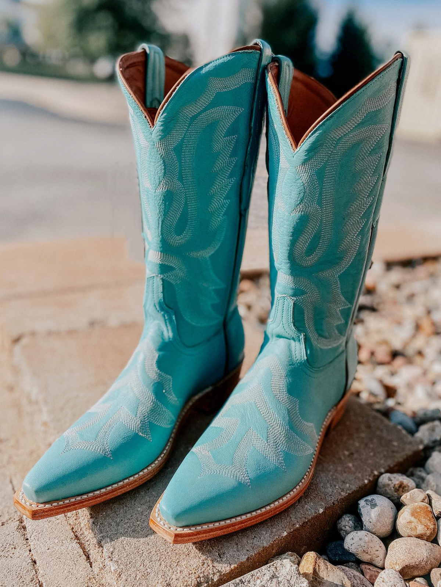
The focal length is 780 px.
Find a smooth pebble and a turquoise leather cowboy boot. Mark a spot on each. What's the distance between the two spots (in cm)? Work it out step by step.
Smooth pebble: at (377, 515), depth ≈ 61.6 cm
Turquoise leather cowboy boot: at (301, 306), depth ≈ 62.2 cm
Difference in the image plane ≈ 17.5 cm
Depth difference = 62.2 - 61.6 = 0.6 cm
Distance = √(difference in the image plane² + depth difference²) = √(17.5² + 0.6²) = 17.5 cm
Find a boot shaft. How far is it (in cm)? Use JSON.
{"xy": [326, 201], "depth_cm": 57.8}
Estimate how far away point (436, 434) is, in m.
0.738
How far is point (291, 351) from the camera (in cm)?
63.9
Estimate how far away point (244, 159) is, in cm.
63.0
